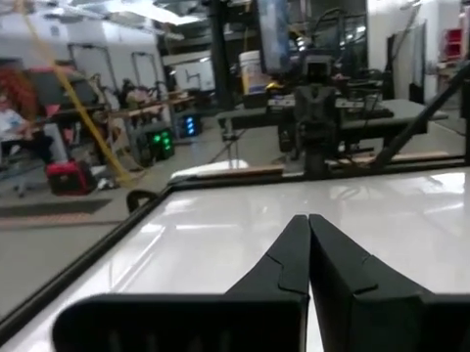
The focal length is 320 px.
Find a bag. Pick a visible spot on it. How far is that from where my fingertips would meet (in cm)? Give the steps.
Where the fingertips would meet: at (310, 234), depth: about 11.0 cm
Bag: at (72, 181), depth: about 385.5 cm
Forward = object depth - fingertip depth = 385.5 - 11.0 = 374.5 cm
Right of the fingertips: about -255.4 cm
Down from the fingertips: about 0.5 cm
Total distance = sqrt(forward^2 + right^2 + down^2) = sqrt(374.5^2 + (-255.4)^2 + 0.5^2) = 453.3 cm
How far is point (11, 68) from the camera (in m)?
4.287
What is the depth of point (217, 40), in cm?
113.3
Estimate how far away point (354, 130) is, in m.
1.054
